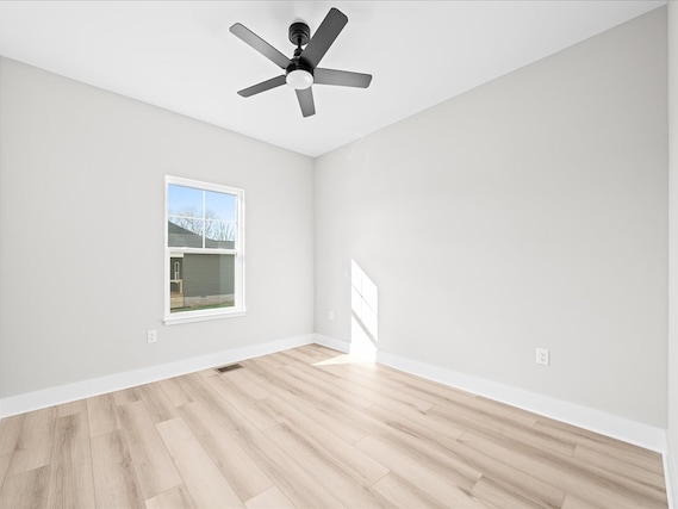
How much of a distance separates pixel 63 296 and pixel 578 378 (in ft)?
13.3

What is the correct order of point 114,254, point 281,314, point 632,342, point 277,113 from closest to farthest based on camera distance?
point 632,342 → point 114,254 → point 277,113 → point 281,314

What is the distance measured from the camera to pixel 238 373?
3127 mm

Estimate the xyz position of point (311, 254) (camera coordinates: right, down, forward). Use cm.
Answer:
(-42, 0, 445)

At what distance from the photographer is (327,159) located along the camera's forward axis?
4.30 metres

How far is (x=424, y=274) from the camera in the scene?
315 cm

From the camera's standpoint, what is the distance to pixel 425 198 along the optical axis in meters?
3.16

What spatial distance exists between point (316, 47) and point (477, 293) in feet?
7.61

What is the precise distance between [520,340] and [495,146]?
164 centimetres

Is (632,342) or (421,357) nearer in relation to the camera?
(632,342)

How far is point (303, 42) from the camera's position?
83.3 inches

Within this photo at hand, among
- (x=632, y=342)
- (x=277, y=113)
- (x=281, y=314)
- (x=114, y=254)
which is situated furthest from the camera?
(x=281, y=314)

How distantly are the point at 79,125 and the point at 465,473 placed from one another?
386 cm

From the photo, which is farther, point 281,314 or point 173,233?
point 281,314

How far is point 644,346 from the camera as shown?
204 centimetres

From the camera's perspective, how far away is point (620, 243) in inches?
83.4

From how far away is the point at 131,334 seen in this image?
2.77 m

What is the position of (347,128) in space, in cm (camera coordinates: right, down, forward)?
(9, -149, 357)

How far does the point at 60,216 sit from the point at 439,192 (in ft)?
11.2

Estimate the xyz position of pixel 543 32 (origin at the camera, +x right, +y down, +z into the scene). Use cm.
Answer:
(141, -154, 218)

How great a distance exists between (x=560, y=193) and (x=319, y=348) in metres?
3.12

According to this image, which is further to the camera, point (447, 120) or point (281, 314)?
point (281, 314)

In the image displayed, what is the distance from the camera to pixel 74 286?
2.46 meters
